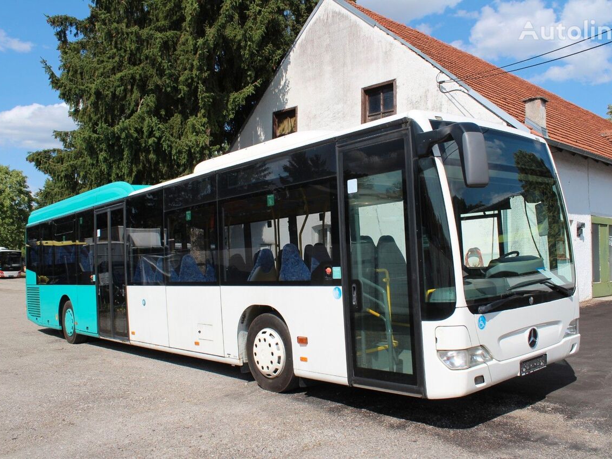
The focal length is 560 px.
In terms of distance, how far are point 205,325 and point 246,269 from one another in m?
1.24

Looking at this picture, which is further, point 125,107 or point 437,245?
point 125,107

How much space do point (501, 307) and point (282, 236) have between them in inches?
98.9

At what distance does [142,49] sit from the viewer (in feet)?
53.9

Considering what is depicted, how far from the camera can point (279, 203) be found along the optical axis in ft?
21.0

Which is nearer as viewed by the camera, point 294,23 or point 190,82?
point 190,82

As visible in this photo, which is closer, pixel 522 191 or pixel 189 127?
pixel 522 191

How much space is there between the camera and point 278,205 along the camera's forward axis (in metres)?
6.41

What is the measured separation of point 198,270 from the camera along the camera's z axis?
305 inches

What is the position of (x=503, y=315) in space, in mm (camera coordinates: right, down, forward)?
(1727, 750, 4916)

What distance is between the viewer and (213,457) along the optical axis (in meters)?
4.56

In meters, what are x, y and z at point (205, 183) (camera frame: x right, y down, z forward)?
(-1.37, -0.63, 7.66)

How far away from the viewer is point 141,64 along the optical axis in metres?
16.4

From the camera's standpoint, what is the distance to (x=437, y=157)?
4.88 meters

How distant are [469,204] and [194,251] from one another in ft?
13.6

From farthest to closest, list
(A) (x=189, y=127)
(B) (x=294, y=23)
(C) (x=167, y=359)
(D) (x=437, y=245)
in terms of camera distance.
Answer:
(B) (x=294, y=23) > (A) (x=189, y=127) > (C) (x=167, y=359) > (D) (x=437, y=245)

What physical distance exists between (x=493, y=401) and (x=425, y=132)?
116 inches

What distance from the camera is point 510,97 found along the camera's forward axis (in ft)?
51.1

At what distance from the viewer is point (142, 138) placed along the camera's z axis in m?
16.4

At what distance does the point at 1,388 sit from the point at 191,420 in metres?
3.44

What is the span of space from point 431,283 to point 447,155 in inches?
44.7

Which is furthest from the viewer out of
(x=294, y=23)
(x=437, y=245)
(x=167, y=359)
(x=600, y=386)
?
(x=294, y=23)

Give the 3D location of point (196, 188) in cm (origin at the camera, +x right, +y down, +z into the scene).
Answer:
(-152, -57, 783)
